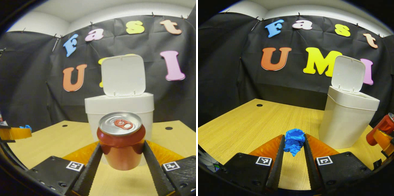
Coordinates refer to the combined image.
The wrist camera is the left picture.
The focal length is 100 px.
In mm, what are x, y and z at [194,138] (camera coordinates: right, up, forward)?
(484, -255, 265)

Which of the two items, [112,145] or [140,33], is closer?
[112,145]

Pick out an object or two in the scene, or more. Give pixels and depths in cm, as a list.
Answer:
- upright red aluminium pop can (120, 140): 9.3 cm

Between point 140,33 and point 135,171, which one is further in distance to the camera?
point 140,33

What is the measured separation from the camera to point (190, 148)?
21.4cm

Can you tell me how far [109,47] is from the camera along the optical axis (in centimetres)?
81.5

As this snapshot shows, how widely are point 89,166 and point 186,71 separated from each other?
33.67 inches

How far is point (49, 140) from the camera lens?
53.0 cm

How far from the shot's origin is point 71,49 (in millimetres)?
1017

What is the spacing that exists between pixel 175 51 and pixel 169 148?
2.661 ft

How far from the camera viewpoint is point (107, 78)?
0.43m

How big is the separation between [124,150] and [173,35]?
1.04 metres

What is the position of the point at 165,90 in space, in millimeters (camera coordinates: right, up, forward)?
(503, 74, 587)

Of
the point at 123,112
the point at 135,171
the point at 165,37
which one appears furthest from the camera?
the point at 165,37

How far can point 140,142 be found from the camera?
9.6cm

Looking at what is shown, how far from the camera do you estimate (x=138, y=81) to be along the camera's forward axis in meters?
0.38

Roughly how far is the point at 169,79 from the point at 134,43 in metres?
0.49

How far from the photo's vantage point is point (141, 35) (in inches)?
26.27
